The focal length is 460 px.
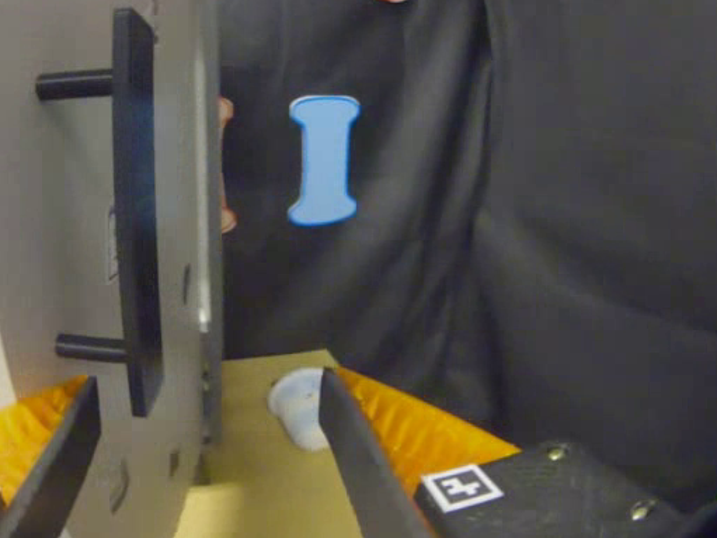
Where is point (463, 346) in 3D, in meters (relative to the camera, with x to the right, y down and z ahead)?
(0.294, 0.240, 1.219)

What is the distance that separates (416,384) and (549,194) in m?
0.686

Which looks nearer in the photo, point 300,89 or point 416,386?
point 300,89

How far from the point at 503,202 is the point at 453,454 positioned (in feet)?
3.358

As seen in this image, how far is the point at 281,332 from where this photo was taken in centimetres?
106.5

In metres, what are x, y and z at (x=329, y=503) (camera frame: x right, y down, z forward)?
(-0.011, 0.379, 0.576)

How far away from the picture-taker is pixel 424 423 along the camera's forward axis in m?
0.129

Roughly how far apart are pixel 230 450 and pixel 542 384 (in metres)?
0.712

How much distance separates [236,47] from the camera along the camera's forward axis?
0.787 metres

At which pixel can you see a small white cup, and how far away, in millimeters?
[299, 406], 752 millimeters

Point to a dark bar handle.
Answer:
(136, 212)

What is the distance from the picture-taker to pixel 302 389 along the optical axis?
784 mm

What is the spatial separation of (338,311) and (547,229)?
0.527 metres

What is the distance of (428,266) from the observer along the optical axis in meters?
1.156

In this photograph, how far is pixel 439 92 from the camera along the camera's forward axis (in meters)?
0.985

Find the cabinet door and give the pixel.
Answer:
(30, 212)

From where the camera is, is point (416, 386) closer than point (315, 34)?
No

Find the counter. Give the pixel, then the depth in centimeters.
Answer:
(256,523), 52.5 centimeters

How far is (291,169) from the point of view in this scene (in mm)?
936

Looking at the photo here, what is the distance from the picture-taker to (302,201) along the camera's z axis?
0.974 meters
